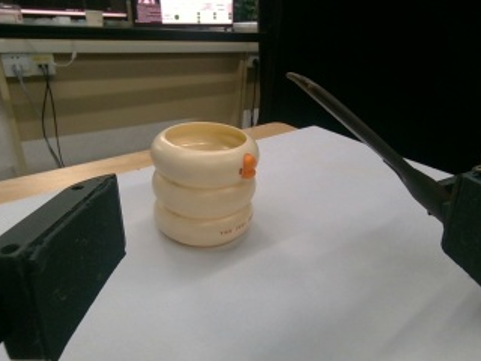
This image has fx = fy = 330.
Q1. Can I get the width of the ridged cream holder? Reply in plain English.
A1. About 0.097m across.

